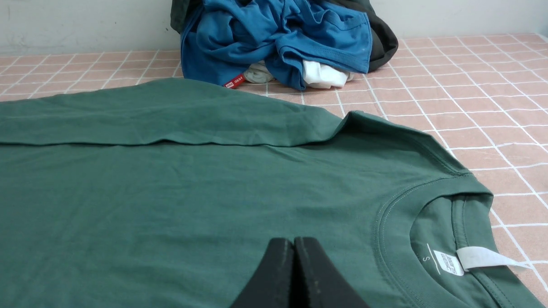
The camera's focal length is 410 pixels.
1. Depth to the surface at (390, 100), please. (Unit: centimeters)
around 54.0 cm
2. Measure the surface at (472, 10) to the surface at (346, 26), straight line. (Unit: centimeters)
around 29.1 cm
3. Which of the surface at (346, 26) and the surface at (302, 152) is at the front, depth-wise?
the surface at (302, 152)
